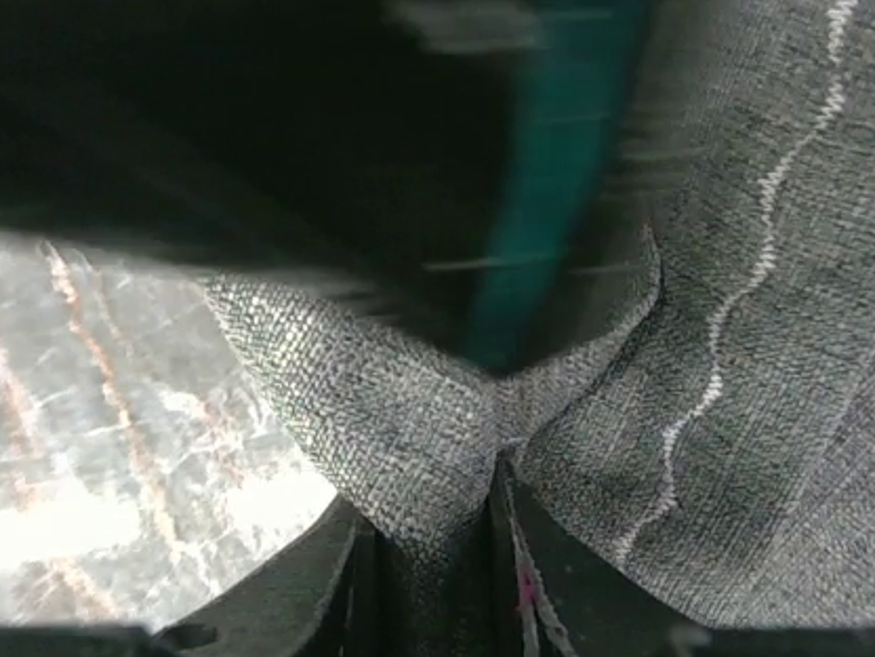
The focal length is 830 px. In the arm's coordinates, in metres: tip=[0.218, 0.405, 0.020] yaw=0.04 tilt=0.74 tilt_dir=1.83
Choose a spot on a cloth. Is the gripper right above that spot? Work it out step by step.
Cloth: pixel (855, 413)
Where the gripper would land: (439, 483)
Offset right in the image ≈ 0.070 m
Offset up in the image ≈ 0.015 m
Image right, in the arm's axes = (cos(yaw), sin(yaw)) = (cos(0.04), sin(0.04)) = (0.999, 0.040)
Image up, in the arm's axes = (-sin(yaw), cos(yaw)) = (-0.040, 0.999)
Move = offset right × image right + offset up × image up = 0.070 × (0.999, 0.040) + 0.015 × (-0.040, 0.999) = (0.069, 0.018) m
Target = tip + move = (0.218, 0.405) + (0.069, 0.018) = (0.287, 0.423) m
Distance to move = √(0.069² + 0.018²) = 0.071 m
Lined up (within 0.02 m)? 0.071 ≥ 0.02, so no
